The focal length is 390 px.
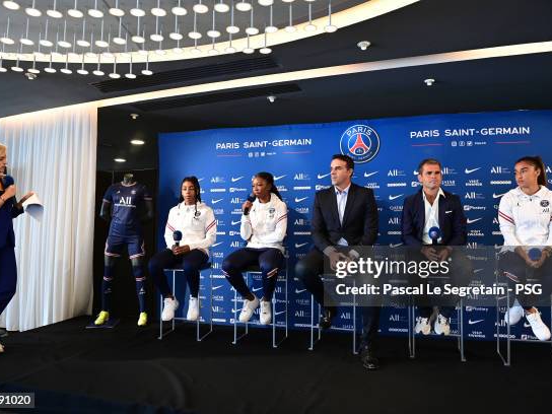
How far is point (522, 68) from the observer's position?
11.7ft

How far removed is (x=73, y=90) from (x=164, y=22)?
175 cm

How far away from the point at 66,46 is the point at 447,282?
3.41 meters

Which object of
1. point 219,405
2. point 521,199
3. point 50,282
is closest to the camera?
point 219,405

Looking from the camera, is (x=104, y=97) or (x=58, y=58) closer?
(x=58, y=58)

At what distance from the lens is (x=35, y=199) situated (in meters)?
3.27

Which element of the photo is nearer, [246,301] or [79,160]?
[246,301]

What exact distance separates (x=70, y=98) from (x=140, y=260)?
210 centimetres

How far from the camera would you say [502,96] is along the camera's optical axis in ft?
14.0

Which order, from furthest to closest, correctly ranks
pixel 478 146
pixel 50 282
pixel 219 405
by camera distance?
pixel 50 282
pixel 478 146
pixel 219 405

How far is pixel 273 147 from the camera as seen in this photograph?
4453 millimetres

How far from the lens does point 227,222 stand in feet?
14.9

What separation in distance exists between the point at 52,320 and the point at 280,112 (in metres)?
3.69

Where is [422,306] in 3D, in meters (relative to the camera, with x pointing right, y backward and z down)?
(1.18, -3.19, 0.80)

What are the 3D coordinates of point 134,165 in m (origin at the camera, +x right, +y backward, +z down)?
(-2.10, -5.77, -0.61)

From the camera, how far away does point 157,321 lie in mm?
4577

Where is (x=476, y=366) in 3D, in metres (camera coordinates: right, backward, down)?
(1.46, -2.89, 1.17)

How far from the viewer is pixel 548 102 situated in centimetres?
438

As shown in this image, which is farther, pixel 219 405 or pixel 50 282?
pixel 50 282

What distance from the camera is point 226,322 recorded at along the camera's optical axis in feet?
14.4

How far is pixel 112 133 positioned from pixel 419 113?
13.5 ft

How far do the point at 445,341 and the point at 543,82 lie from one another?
2658mm

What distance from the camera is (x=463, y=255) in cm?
316
